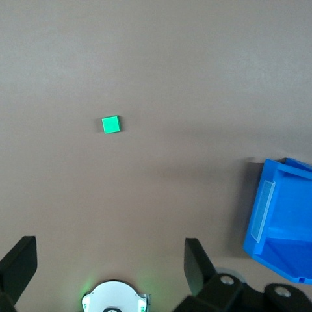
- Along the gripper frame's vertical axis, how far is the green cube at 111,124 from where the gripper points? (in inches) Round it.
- Up: 4 inches
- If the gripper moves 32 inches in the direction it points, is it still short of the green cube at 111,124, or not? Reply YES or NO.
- NO
